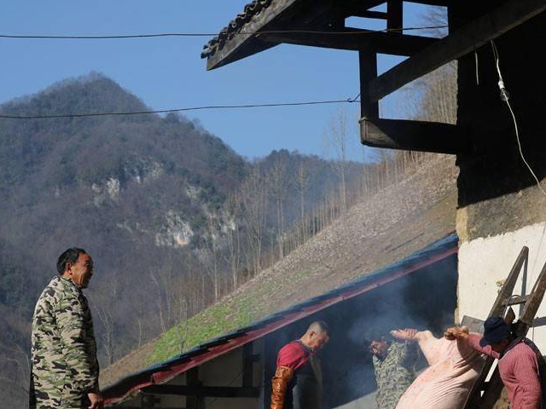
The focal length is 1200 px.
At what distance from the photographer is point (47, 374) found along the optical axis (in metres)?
7.94

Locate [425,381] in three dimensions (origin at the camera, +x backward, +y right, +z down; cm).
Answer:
(-1135, 144, 168)

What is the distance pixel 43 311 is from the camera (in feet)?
26.5

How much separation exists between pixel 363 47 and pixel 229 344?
17.7ft

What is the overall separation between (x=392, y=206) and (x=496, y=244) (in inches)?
920

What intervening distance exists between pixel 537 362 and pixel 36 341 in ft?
13.6

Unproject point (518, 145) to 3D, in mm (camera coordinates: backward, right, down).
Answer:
(-11555, 2363, -571)

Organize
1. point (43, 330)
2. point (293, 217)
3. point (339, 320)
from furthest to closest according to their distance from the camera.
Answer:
point (293, 217)
point (339, 320)
point (43, 330)

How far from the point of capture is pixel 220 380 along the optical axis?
709 inches

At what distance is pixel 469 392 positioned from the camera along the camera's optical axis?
1105cm

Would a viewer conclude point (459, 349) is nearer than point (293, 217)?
Yes

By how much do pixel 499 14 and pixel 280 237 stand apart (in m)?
38.6

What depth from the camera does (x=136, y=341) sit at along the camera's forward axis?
245 ft

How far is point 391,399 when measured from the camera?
580 inches

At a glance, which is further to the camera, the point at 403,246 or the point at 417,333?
the point at 403,246

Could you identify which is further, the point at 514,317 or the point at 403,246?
the point at 403,246

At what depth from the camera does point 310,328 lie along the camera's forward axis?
441 inches

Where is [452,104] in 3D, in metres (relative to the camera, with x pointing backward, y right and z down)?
(-33.74, 5.05, -2.82)

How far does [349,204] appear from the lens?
43559mm

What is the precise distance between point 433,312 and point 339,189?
30214 millimetres

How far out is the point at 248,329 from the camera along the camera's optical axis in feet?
52.8

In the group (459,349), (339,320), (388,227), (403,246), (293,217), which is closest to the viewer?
(459,349)

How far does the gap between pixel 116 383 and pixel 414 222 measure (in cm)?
1342
